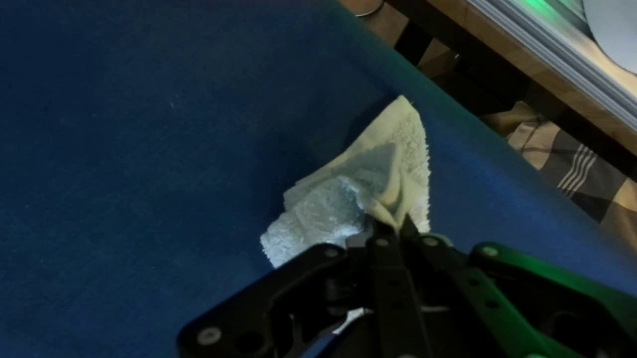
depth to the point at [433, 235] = 0.132 metres
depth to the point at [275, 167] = 0.210 metres
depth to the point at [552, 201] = 0.249 metres
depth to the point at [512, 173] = 0.241 metres
